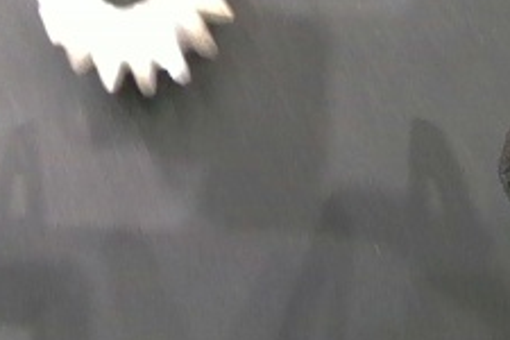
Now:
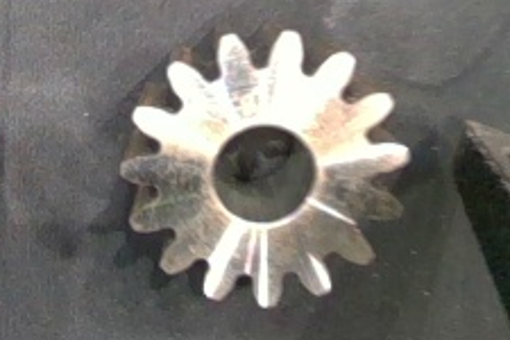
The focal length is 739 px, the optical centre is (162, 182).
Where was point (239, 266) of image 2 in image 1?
[123, 57]
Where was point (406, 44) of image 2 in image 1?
out of view
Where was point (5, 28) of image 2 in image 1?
out of view
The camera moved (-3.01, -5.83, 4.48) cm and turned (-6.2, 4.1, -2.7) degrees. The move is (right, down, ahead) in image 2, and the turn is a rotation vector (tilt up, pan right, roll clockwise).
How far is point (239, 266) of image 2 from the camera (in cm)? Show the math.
Same point in image 1: (123, 57)
Lens distortion: small
With the camera's turn undone = (123, 57) rotated by (6.2, -4.1, 2.7) degrees = (76, -31)
Parallax in y = -31 - 266 = -297 px
Pixels from centre = -31 - 182 = -213 px
Depth = (focal length * move down - pixels from centre * move ahead) / parallax = (739 * (-5.83) - (-213) * 4.48) / (-297) = (-4308.37 - (-954.24)) / (-297) = -3354.13 / (-297) = 11.3 cm
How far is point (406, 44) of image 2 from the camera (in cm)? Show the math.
Same point in image 1: out of view, so can't triangulate
Estimated depth ≈ 12.4 cm
